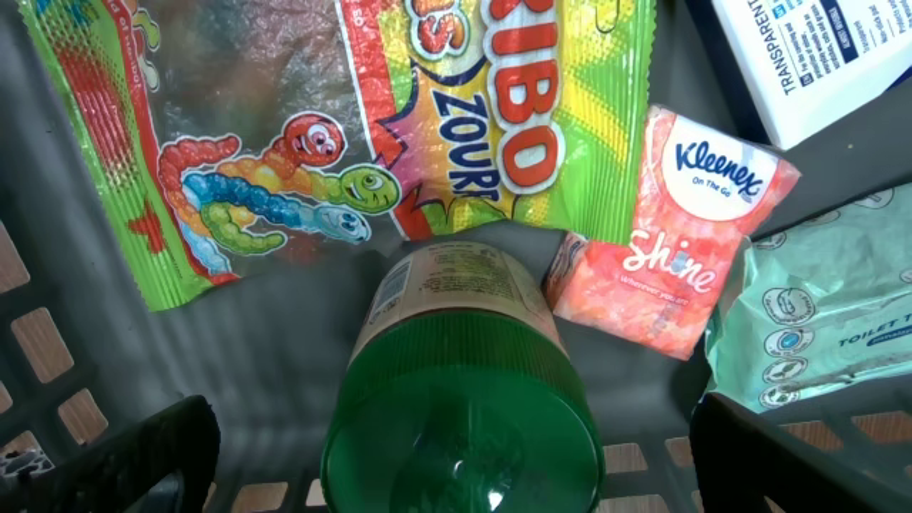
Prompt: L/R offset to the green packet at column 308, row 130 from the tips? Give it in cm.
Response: 4 cm to the left.

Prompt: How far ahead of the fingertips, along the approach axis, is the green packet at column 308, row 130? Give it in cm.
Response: 6 cm.

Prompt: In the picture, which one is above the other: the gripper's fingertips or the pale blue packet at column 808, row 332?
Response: The pale blue packet at column 808, row 332.

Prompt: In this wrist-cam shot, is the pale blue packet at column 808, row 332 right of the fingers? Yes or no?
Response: Yes.

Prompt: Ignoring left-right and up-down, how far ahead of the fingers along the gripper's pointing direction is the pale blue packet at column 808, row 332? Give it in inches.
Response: 2 in.

